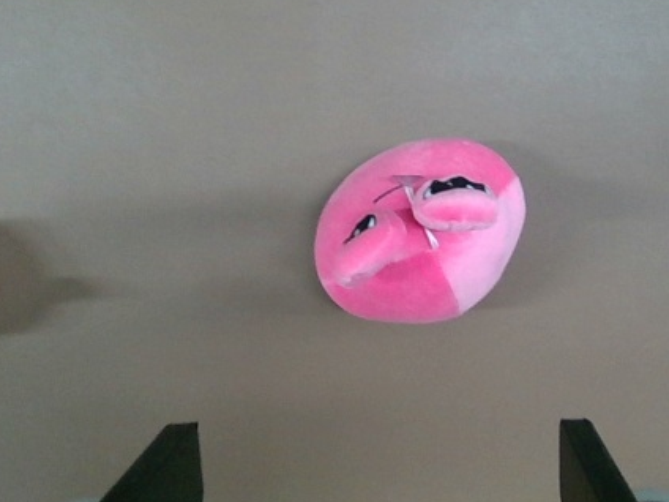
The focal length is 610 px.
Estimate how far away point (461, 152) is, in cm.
52.9
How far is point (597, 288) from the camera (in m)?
0.60
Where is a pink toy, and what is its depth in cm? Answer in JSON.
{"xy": [420, 229], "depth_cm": 44.0}
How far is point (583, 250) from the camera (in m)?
0.60
